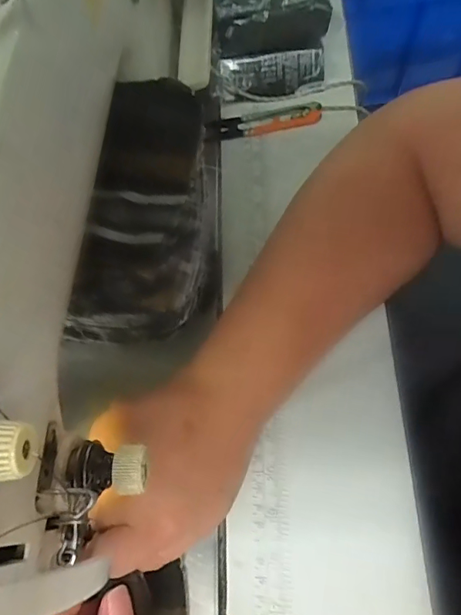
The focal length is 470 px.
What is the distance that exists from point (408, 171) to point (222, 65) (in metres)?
0.193

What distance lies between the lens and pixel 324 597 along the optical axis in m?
0.276

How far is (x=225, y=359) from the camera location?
280 mm

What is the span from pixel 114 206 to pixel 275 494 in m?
0.200

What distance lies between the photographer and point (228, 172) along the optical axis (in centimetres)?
39.4

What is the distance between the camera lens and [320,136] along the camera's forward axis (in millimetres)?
394

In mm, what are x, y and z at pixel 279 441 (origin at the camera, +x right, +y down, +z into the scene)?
(32, 88, 310)

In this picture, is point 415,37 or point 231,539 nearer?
point 231,539

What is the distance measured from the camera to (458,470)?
1.418 ft

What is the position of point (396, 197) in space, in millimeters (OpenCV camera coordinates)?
(101, -67, 291)

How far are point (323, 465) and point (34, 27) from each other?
10.87 inches

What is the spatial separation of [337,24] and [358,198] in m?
0.184

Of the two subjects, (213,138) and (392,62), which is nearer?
(213,138)

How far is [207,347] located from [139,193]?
9.9 centimetres

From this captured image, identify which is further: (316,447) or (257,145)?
(257,145)

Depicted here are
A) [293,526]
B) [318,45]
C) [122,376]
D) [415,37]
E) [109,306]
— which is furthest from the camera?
[415,37]

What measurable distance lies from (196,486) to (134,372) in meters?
0.111

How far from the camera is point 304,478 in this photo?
0.990 feet

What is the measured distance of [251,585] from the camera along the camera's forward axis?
0.931ft

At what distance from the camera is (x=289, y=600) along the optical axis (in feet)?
0.910

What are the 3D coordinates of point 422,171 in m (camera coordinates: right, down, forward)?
(0.115, -0.081, 0.287)

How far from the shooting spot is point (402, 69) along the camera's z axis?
0.709 meters

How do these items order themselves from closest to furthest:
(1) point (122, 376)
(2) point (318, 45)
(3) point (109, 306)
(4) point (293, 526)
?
(3) point (109, 306) → (4) point (293, 526) → (1) point (122, 376) → (2) point (318, 45)
